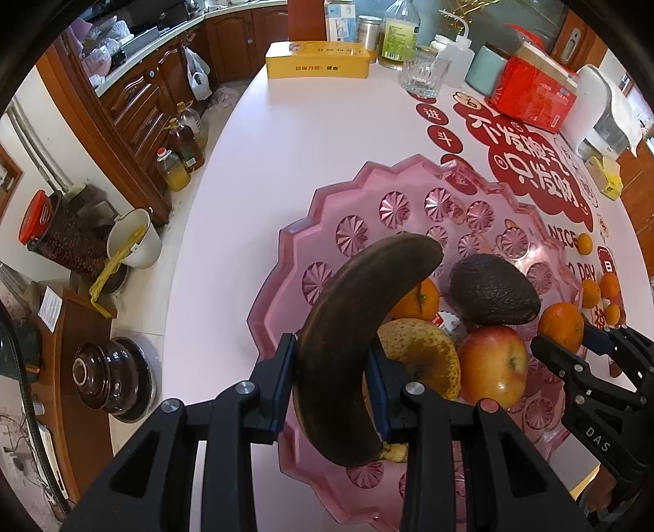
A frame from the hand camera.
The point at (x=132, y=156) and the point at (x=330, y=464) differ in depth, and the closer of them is the point at (x=330, y=464).
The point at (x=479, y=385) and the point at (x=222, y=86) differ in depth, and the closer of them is the point at (x=479, y=385).
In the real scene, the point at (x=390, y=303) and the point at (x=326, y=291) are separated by 2.9 cm, point to point.
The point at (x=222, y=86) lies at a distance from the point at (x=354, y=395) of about 226.5 cm.
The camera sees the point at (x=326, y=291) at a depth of 10.7 cm.
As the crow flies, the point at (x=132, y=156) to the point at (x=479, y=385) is 121.1 cm.
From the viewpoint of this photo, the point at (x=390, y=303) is 10.9 cm away.
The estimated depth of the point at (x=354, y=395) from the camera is 10.1 cm.
